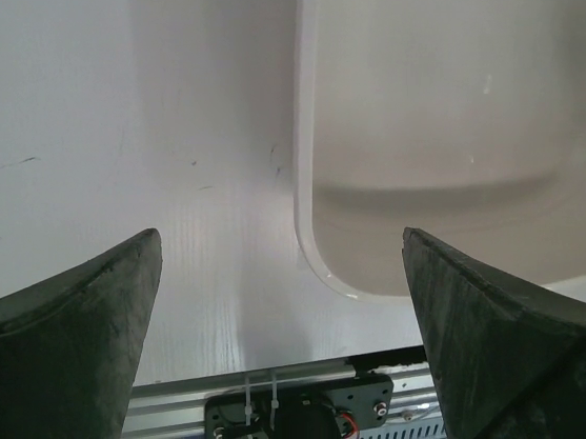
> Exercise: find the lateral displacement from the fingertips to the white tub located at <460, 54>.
Right 14.0 centimeters.
